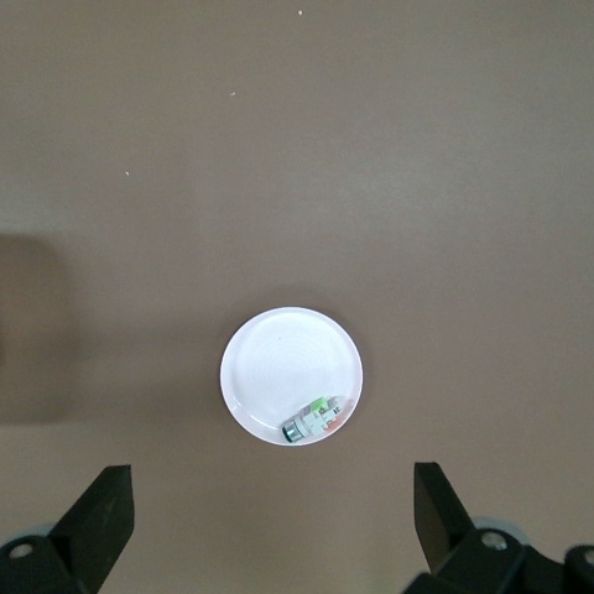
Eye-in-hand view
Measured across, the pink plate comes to 185 millimetres.
